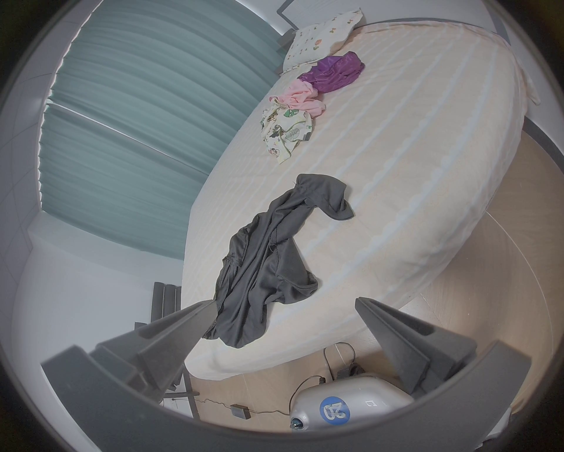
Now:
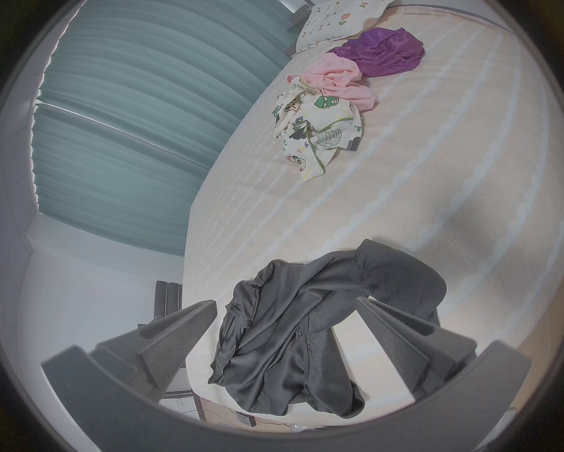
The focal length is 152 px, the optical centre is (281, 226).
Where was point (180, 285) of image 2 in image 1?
[177, 286]
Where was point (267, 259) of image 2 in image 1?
[254, 215]
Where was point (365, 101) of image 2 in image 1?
[315, 110]
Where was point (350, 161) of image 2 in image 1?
[304, 147]
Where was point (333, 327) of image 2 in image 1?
[293, 236]
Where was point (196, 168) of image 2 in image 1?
[196, 173]
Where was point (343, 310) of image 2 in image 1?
[296, 221]
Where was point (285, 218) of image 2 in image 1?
[267, 187]
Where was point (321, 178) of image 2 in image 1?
[288, 159]
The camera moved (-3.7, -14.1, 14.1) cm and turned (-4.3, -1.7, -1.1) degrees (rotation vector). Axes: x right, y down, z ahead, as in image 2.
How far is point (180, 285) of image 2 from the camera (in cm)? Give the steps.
In image 1: (177, 286)
Lens distortion: too large to triangulate
Depth by eye ≈ 195.3 cm
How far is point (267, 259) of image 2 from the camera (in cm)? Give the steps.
In image 1: (254, 215)
Lens distortion: small
Corrected for the turn = (254, 215) rotated by (4.3, 1.7, 1.1) degrees = (259, 203)
Disparity in y = 203 − 259 = -56 px
Pixels from centre = 203 − 226 = -23 px
Depth = (focal length × move down − pixels from centre × move ahead) / disparity = (152 × (-14.1) − (-23) × 14.1) / (-56) = (-2143.2 − (-324.3)) / (-56) = -1818.9 / (-56) = 32.5 cm
